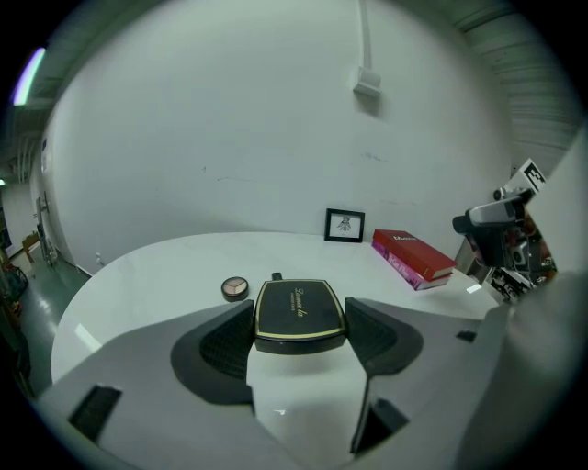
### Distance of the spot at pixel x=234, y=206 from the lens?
About 459mm

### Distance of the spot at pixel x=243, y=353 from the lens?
About 69mm

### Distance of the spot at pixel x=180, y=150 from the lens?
About 364mm

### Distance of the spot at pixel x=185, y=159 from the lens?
About 380mm

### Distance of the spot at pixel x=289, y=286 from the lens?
About 111mm

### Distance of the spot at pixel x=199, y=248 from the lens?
About 343mm

